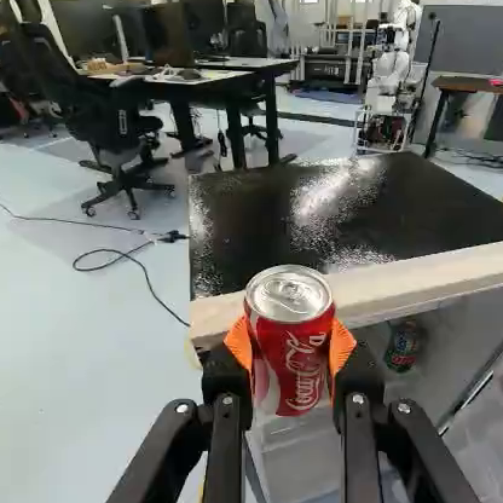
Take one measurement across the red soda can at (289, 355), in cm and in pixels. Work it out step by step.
Physical span ≈ 11.1 cm
Endpoints: (289, 265), (289, 415)
Span in the image = 415 - 265 = 150 px
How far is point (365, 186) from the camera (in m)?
0.489
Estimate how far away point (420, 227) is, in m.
0.392
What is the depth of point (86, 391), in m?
1.044
